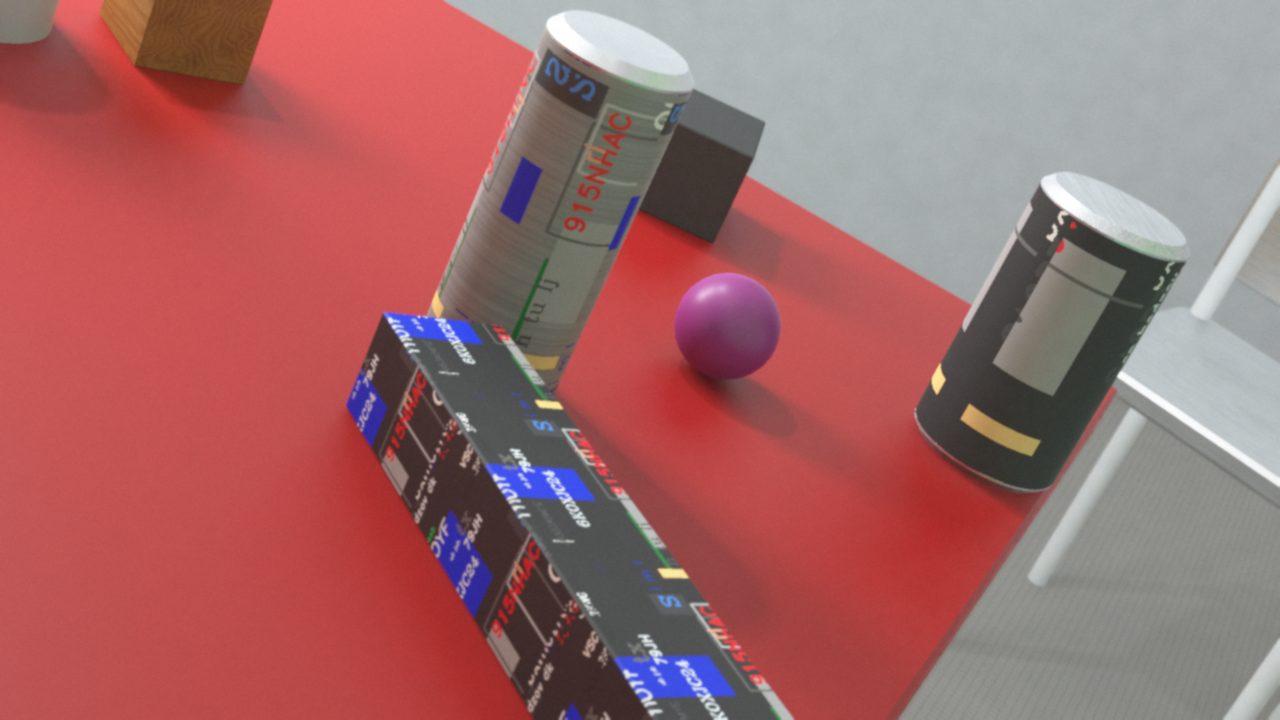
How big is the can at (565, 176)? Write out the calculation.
Physical size ≈ 11.0 cm
Edges: (498, 324), (633, 27)
Apparent size = √((633 - 498)² + (324 - 27)²) = 326 px
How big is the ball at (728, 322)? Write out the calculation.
Physical size ≈ 4.1 cm
Edges: (703, 373), (750, 279)
Apparent size = √((750 - 703)² + (373 - 279)²) = 105 px
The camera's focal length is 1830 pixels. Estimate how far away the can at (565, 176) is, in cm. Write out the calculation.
Distance = focal length · physical size / apparent size = 1830 · 11.0 / 326 = 61.7 cm
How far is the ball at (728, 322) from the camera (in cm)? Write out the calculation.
Distance = focal length · physical size / apparent size = 1830 · 4.1 / 105 = 71.5 cm
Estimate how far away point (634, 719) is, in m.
0.462
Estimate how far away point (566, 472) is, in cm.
54.4
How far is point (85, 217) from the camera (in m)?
0.642
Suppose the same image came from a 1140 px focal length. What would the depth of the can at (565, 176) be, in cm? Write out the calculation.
Distance = focal length · physical size / apparent size = 1140 · 11.0 / 326 = 38.5 cm
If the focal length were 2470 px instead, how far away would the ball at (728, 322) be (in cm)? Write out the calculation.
Distance = focal length · physical size / apparent size = 2470 · 4.1 / 105 = 96.4 cm
